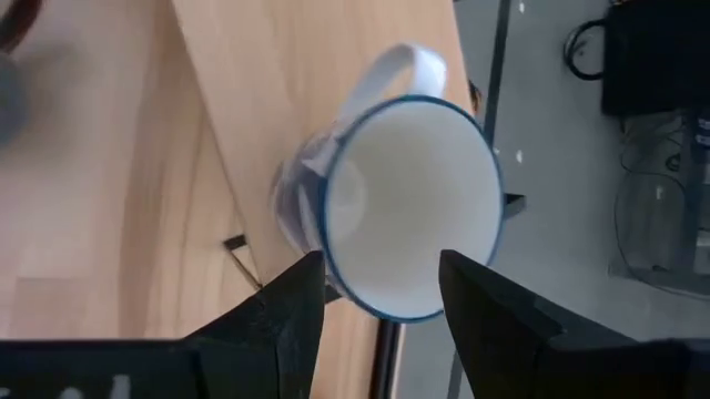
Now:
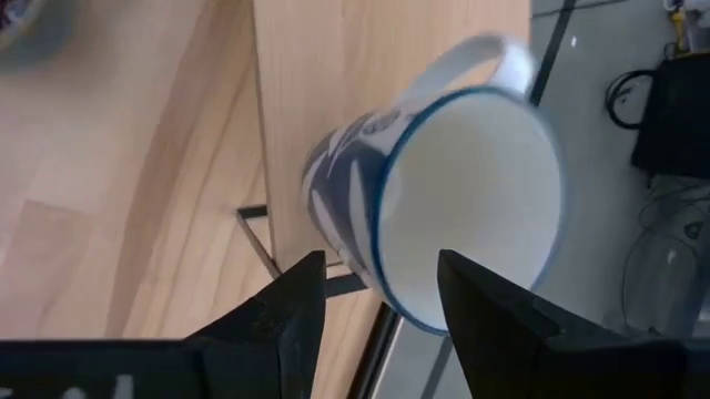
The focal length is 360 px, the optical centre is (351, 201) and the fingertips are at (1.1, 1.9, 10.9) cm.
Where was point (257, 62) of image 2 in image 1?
[206, 109]
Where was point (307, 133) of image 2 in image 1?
[268, 160]
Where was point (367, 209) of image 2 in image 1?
[319, 228]
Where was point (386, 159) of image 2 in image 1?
[324, 180]
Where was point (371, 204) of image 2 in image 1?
[319, 225]
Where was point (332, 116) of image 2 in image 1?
[287, 141]
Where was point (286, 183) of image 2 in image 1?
[258, 209]
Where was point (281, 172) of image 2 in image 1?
[251, 200]
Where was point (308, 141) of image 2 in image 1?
[270, 167]
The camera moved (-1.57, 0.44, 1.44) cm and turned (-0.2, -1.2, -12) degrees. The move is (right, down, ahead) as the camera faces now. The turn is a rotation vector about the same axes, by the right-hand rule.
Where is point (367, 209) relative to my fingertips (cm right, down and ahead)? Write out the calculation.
Same point in image 1: (319, 228)
Lens distortion: small
Without the rotation = (319, 228) rotated by (0.2, 1.2, 12) degrees = (322, 220)
Parallax in x = 322 − 367 = -45 px
Pixels from centre = 322 − 351 = -29 px
Depth = (focal length × move right − pixels from centre × move ahead) ÷ parallax = (360 × (-1.57) − (-29) × 1.44) ÷ (-45) = (-565.2 − (-41.76)) ÷ (-45) = -523.44 ÷ (-45) = 11.6 cm
Right of the camera = (x − centre x) × depth ÷ focal length = (367 − 351) × 11.6 ÷ 360 = 0.5 cm
Down from the camera = (y − centre y) × depth ÷ focal length = (209 − 201) × 11.6 ÷ 360 = 0.3 cm
Offset = (right, down, depth) − fingertips = (0.5, 0.3, 11.6) − (1.1, 1.9, 10.9) = (-0.6, -1.6, 0.7) cm
Between the fingers? maybe
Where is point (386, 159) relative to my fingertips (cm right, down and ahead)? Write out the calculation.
Same point in image 1: (324, 180)
Lens distortion: small
Without the rotation = (324, 180) rotated by (0.2, 1.2, 12) degrees = (337, 174)
Parallax in x = 337 − 386 = -49 px
Pixels from centre = 337 − 351 = -14 px
Depth = (focal length × move right − pixels from centre × move ahead) ÷ parallax = (360 × (-1.57) − (-14) × 1.44) ÷ (-49) = (-565.2 − (-20.16)) ÷ (-49) = -545.04 ÷ (-49) = 11.1 cm
Right of the camera = (x − centre x) × depth ÷ focal length = (386 − 351) × 11.1 ÷ 360 = 1.1 cm
Down from the camera = (y − centre y) × depth ÷ focal length = (159 − 201) × 11.1 ÷ 360 = -1.3 cm
Offset = (right, down, depth) − fingertips = (1.1, -1.3, 11.1) − (1.1, 1.9, 10.9) = (0.0, -3.2, 0.2) cm
Between the fingers? no
